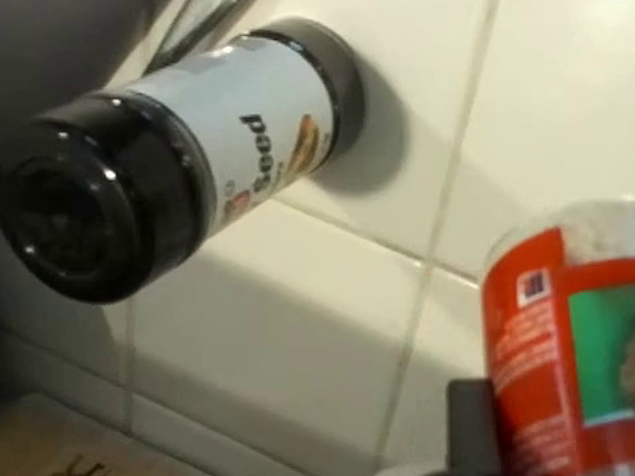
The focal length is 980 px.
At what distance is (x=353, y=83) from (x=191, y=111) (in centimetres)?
7.0

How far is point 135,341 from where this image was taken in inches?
16.09

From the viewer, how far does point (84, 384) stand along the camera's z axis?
43.6 centimetres

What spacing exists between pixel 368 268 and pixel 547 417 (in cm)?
19.2

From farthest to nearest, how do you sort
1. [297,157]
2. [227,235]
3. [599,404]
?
[227,235] → [297,157] → [599,404]

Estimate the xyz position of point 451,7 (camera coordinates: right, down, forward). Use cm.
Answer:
(3.8, -6.5, 28.1)

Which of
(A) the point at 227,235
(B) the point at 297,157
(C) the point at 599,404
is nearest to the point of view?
(C) the point at 599,404

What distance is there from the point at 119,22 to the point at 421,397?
159mm

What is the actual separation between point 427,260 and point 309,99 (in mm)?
70

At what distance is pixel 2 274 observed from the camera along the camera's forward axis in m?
0.427

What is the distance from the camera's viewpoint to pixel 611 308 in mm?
147

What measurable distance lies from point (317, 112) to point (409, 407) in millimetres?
120

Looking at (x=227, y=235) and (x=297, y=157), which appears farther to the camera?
(x=227, y=235)

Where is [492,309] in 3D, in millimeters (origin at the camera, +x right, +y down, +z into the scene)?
(31, 12, 169)

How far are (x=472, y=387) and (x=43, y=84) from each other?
23.9cm

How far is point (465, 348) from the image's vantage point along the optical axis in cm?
32.3

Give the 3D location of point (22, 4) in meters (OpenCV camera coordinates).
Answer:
(-0.092, -0.073, 0.335)

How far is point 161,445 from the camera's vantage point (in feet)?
1.407

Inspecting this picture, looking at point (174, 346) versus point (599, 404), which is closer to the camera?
point (599, 404)

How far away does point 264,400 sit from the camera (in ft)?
1.264

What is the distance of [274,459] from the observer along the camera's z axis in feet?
1.298

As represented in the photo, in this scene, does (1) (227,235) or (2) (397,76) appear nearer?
(2) (397,76)

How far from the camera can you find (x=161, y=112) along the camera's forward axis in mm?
241
